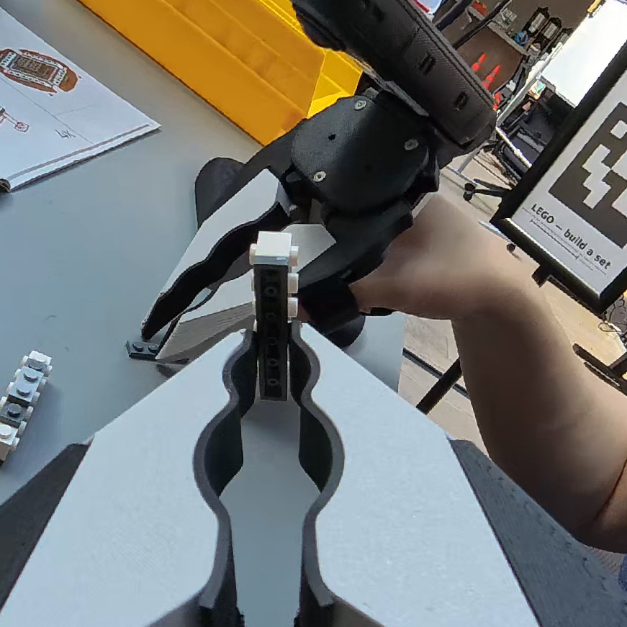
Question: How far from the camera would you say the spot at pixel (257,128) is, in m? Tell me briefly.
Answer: Roughly 0.595 metres from the viewpoint.

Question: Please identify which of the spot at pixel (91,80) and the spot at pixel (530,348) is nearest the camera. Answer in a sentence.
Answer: Pretty sure it's the spot at pixel (530,348).

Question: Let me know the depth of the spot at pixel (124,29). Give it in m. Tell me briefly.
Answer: Somewhere near 0.593 metres.

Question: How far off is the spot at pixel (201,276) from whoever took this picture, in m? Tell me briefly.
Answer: Around 0.288 metres.

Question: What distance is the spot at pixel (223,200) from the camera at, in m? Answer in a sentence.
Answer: I'd say 0.301 metres.

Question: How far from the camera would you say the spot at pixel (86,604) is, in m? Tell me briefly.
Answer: Around 0.064 metres.

